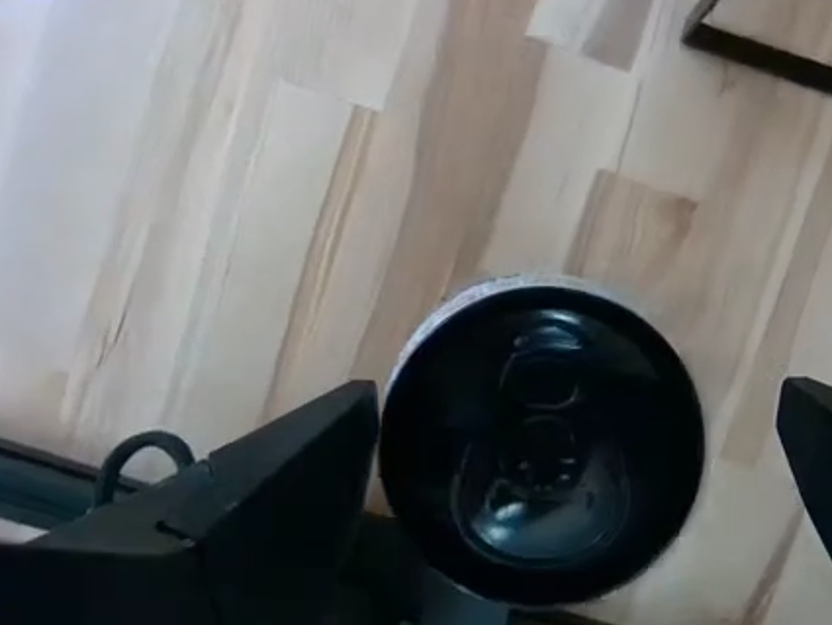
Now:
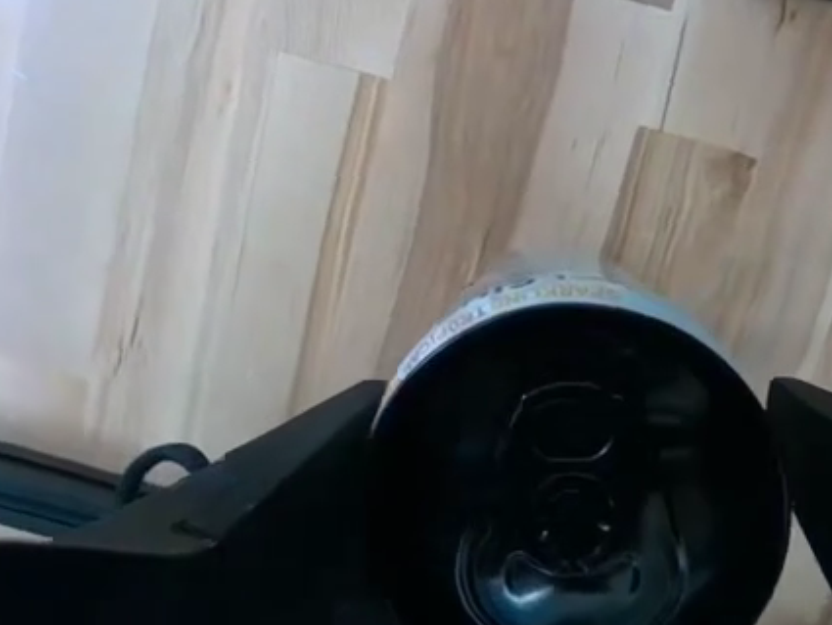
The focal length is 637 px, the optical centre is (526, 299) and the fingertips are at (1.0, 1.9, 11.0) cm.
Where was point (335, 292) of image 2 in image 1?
[316, 302]
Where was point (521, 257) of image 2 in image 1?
[490, 275]
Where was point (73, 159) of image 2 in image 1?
[74, 164]
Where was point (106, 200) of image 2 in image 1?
[104, 204]
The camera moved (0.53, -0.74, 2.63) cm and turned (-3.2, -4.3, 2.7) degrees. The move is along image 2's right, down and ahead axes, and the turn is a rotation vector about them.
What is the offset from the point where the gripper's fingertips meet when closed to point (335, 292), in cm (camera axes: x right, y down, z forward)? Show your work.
Match in image 1: (316, 302)
Lens distortion: small
With the camera's turn undone = (316, 302) rotated by (3.2, 4.3, -2.7) degrees = (367, 275)
Parallax in x = 367 - 335 = 32 px
Pixels from centre = 367 - 526 = -159 px
Depth = (focal length · move right - pixels from centre · move ahead) / parallax = (637 · 0.53 - (-159) · 2.63) / 32 = (337.61 - (-418.17)) / 32 = 755.78 / 32 = 23.6 cm
Right of the camera = (x - centre x) · depth / focal length = (335 - 526) · 23.6 / 637 = -7.1 cm
Down from the camera = (y - centre y) · depth / focal length = (292 - 299) · 23.6 / 637 = -0.3 cm
Offset = (right, down, depth) - fingertips = (-7.1, -0.3, 23.6) - (1.0, 1.9, 11.0) = (-8.1, -2.2, 12.6) cm
If I closed now, would that point be between the fingertips? no
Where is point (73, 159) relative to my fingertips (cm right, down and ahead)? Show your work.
Match in image 1: (74, 164)
Lens distortion: small
With the camera's turn undone = (74, 164) rotated by (3.2, 4.3, -2.7) degrees = (131, 154)
Parallax in x = 131 - 73 = 58 px
Pixels from centre = 131 - 526 = -395 px
Depth = (focal length · move right - pixels from centre · move ahead) / parallax = (637 · 0.53 - (-395) · 2.63) / 58 = (337.61 - (-1038.85)) / 58 = 1376.46 / 58 = 23.7 cm
Right of the camera ≈ -17.1 cm
Down from the camera ≈ -5.3 cm
Offset = (right, down, depth) - fingertips = (-17.1, -5.3, 23.7) - (1.0, 1.9, 11.0) = (-18.1, -7.2, 12.7) cm
If I closed now, would that point be between the fingertips? no
